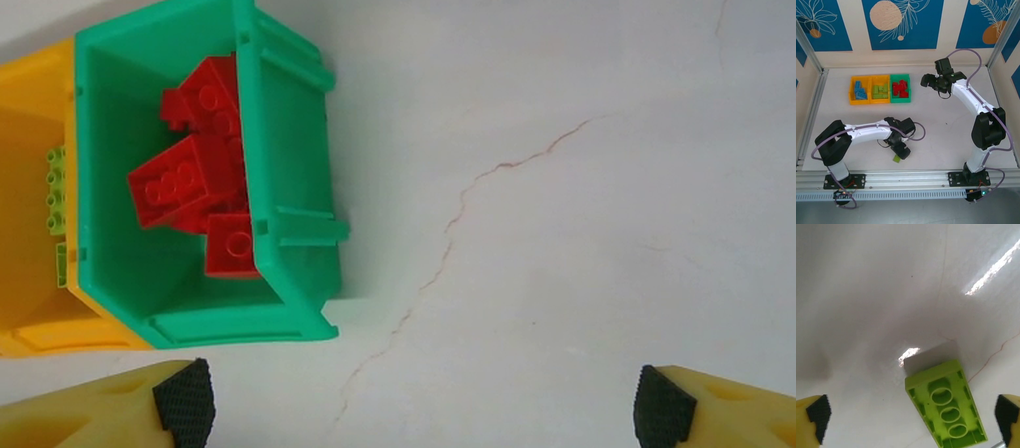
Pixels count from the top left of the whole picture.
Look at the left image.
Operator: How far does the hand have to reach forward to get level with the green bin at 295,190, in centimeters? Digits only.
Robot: 16.0
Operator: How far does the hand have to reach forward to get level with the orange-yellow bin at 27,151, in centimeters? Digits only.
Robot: 26.2
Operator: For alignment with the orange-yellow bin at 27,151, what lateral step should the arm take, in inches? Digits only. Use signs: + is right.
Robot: -10.9
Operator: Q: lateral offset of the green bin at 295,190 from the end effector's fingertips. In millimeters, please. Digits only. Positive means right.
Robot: -63
